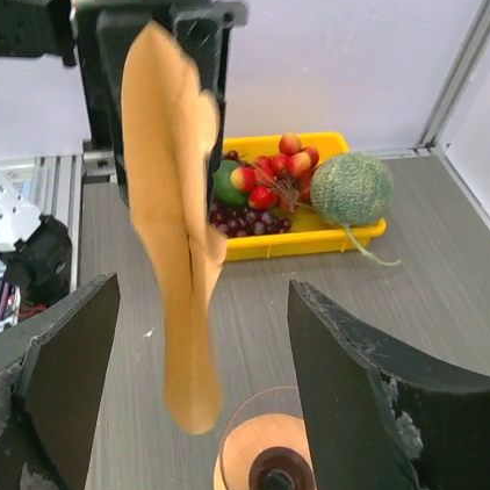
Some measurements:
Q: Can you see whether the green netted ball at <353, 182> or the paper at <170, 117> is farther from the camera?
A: The green netted ball.
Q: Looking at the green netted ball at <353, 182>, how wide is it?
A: It's about 0.115 m across.
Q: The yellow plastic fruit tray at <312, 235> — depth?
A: It's about 0.697 m away.
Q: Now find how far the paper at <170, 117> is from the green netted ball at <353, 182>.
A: It comes to 0.550 m.
